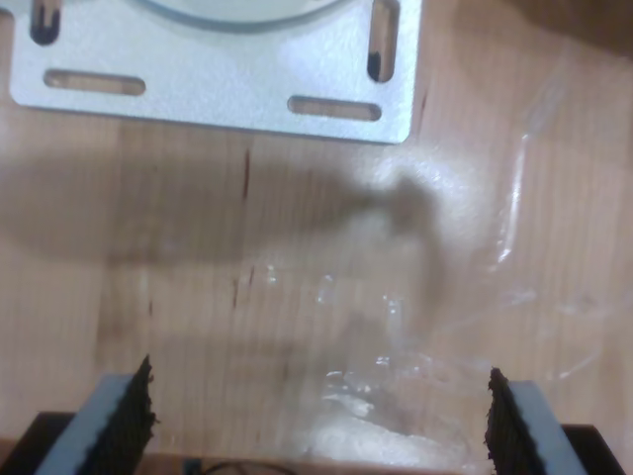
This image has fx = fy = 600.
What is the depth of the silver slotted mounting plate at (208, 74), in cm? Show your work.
Physical size ~ 12.5 cm
Opposite edges: (12, 71), (414, 71)
Apparent size = 414 - 12 = 402 px
Depth = focal length * physical size / apparent size = 600 * 12.5 / 402 = 18.7 cm
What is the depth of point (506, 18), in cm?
20.4
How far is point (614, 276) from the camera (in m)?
0.215
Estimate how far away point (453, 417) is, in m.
0.213
